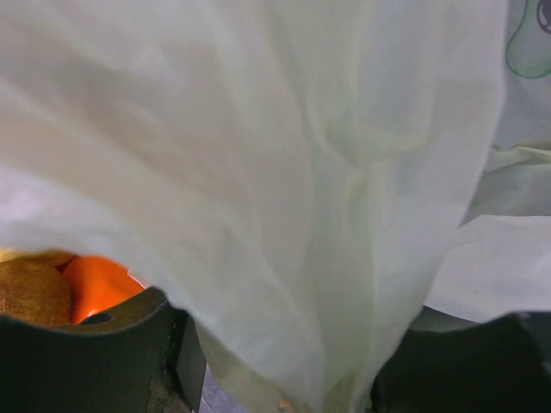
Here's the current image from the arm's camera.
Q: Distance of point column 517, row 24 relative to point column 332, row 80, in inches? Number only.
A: 4.1
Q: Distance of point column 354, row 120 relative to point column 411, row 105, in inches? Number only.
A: 1.4
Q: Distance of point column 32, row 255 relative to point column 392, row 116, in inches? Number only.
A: 9.0
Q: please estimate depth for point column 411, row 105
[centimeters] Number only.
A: 20.2
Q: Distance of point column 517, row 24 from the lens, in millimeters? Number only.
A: 183
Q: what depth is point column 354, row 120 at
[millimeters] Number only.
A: 202
